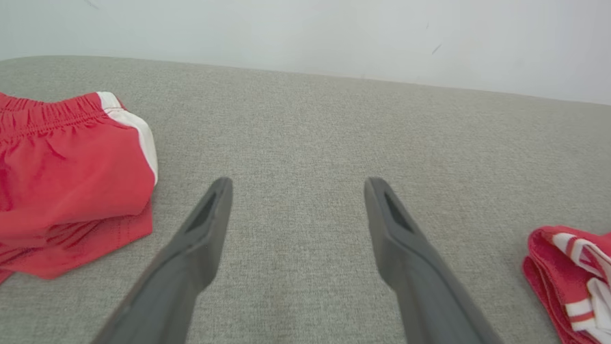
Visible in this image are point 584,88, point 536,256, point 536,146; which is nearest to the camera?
point 536,256

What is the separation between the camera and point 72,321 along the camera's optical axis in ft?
0.52

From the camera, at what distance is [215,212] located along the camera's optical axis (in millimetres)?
89

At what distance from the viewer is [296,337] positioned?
171 millimetres

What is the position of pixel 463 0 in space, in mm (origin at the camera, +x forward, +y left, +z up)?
(519, -252, 275)

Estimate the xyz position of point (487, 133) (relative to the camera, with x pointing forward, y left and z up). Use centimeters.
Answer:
(34.3, -18.6, 4.0)

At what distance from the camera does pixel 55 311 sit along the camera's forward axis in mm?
159

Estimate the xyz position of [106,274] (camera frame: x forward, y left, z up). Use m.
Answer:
(0.175, 0.107, -0.055)

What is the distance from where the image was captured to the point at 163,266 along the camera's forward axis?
0.07m

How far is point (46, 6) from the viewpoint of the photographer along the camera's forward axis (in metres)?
0.45

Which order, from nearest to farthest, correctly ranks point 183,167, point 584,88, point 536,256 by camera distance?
point 536,256, point 183,167, point 584,88

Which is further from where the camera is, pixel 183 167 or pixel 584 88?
pixel 584 88

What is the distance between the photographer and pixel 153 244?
0.19 meters

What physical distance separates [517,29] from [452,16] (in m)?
0.13

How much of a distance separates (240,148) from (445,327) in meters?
0.22

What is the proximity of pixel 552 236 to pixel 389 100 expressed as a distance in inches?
8.51

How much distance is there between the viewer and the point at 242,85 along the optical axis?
350 millimetres

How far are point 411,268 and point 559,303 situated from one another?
0.598 feet

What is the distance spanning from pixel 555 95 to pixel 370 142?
0.60 metres

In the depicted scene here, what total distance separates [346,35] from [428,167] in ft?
1.12

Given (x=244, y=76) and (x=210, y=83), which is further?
(x=244, y=76)

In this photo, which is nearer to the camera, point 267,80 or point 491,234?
point 491,234

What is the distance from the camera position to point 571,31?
576 mm
